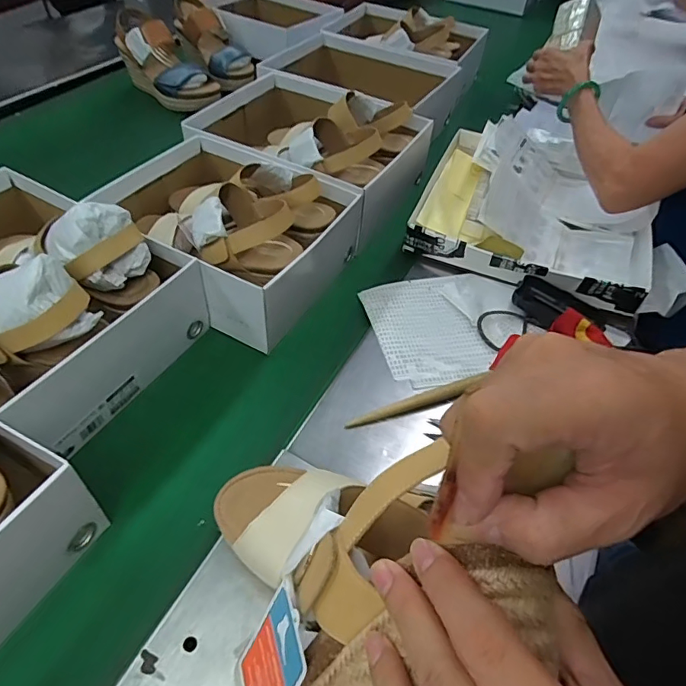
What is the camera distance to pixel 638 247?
69.7cm

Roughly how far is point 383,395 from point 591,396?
387 millimetres

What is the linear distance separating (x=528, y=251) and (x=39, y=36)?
5.529 ft

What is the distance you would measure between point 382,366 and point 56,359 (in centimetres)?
32.9

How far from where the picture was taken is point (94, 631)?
0.381 meters

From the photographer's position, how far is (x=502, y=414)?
0.474ft

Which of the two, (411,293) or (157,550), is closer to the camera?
(157,550)

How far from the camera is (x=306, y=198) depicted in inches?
22.87

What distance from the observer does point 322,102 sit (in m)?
0.835

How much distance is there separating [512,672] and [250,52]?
47.73 inches

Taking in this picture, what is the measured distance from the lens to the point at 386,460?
0.482 m

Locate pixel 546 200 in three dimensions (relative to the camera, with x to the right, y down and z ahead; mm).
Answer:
(314, -220, 758)

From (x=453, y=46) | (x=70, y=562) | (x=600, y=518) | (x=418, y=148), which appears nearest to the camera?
(x=600, y=518)

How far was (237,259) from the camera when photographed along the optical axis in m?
0.559

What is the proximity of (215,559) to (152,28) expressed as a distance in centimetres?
99.0

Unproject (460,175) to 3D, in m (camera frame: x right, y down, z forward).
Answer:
(0.194, -0.278, 0.817)

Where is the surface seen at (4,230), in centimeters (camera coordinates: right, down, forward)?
(-41.7, -13.9, 60.7)

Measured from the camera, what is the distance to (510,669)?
147 millimetres

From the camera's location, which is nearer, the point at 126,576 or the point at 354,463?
the point at 126,576

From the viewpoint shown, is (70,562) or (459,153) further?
(459,153)

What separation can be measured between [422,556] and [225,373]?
410mm

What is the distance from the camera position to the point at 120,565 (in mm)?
413

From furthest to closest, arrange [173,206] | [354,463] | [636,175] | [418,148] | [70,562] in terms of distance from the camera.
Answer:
[418,148] > [173,206] > [636,175] > [354,463] > [70,562]
